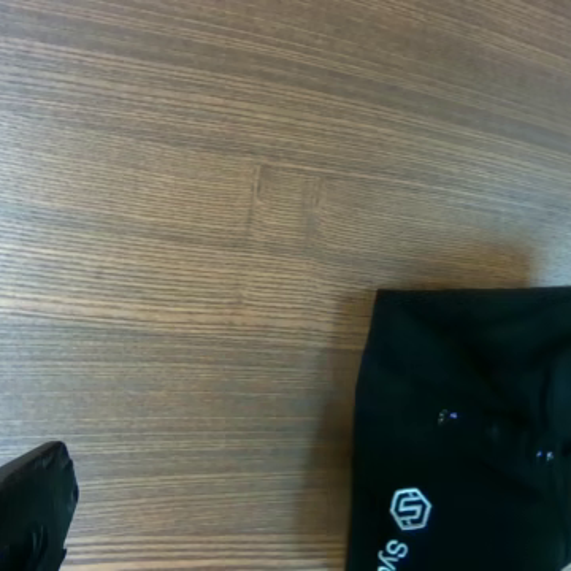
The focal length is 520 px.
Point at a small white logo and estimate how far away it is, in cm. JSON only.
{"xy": [410, 505], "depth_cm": 31.3}
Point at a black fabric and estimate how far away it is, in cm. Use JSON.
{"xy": [502, 381], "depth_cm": 32.8}
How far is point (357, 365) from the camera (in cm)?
32.9
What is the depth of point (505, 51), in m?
0.345
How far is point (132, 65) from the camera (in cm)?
26.7
